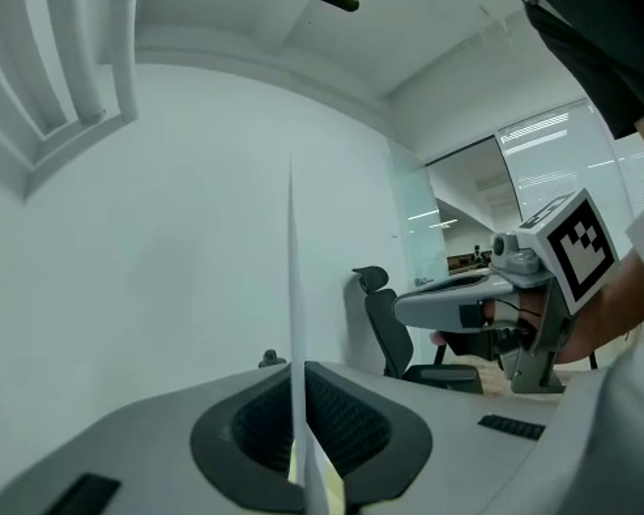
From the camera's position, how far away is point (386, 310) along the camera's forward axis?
1.168 meters

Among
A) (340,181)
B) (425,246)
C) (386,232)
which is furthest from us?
(425,246)

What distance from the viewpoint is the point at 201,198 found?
0.833 m

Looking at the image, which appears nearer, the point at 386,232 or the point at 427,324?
the point at 427,324

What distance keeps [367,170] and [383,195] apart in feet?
0.834

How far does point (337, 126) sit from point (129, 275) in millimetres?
1755

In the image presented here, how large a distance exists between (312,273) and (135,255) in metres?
0.899

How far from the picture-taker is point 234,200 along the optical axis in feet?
3.045

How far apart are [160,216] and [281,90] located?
1.274 meters

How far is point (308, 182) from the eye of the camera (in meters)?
1.231

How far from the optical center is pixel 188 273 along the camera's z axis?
0.750 meters

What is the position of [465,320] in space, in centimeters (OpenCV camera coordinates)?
(11.7, 4.9, 13.8)

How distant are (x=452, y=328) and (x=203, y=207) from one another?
3.302ft

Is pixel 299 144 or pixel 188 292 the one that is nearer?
pixel 188 292

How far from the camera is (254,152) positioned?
1.033 m

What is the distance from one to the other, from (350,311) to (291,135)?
124.4 cm

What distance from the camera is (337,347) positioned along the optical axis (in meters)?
1.165

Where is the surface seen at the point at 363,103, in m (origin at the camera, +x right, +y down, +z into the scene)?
(0.563, -1.955, 2.187)

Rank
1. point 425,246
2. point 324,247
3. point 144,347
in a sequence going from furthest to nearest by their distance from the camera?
point 425,246 > point 324,247 > point 144,347

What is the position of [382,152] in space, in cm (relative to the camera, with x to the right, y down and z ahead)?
(60.9, -105.0, 184.4)

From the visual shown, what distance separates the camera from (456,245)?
19.221 feet

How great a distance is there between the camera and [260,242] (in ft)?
3.212

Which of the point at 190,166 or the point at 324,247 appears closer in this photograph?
the point at 190,166
